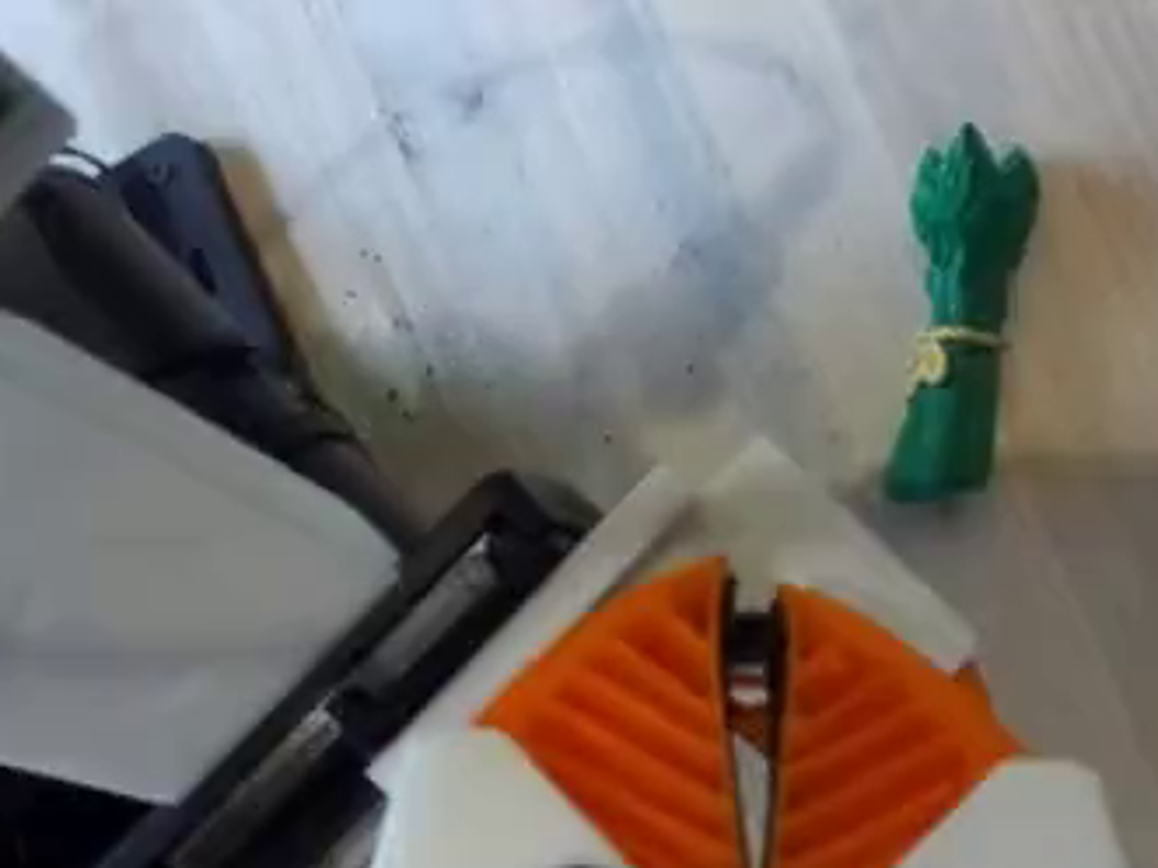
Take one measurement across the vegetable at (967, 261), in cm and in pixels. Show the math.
True size ≈ 10.0 cm
Opposite edges: (945, 499), (980, 133)
Apparent size = √((980 − 945)² + (499 − 133)²) = 368 px
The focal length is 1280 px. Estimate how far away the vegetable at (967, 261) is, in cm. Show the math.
Depth = focal length × true size / apparent size = 1280 × 10.0 / 368 = 34.8 cm
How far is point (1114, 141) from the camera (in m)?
0.361
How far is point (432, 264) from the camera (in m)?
0.408
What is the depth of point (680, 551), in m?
0.206
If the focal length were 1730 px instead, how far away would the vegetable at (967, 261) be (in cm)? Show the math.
Depth = focal length × true size / apparent size = 1730 × 10.0 / 368 = 47.0 cm
